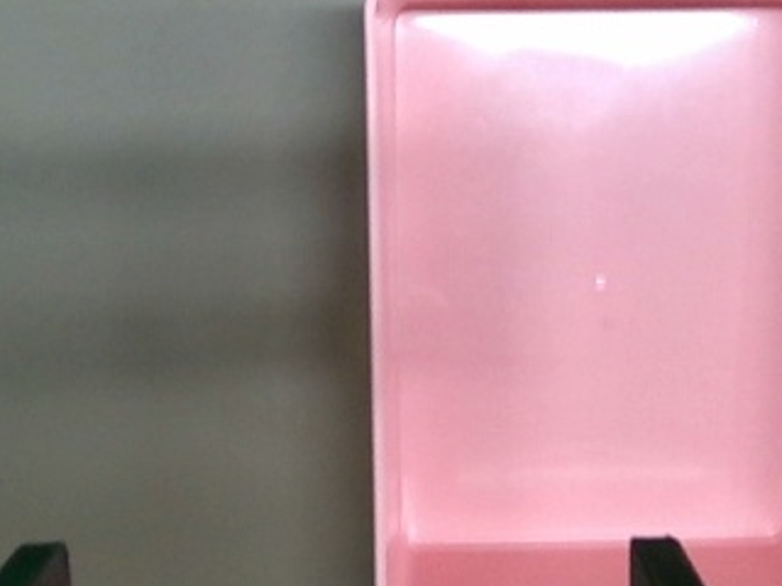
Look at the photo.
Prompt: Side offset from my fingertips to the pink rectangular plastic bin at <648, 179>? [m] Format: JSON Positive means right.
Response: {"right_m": 0.138}

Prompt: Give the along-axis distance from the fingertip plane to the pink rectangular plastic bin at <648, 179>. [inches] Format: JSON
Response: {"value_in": 13.5}

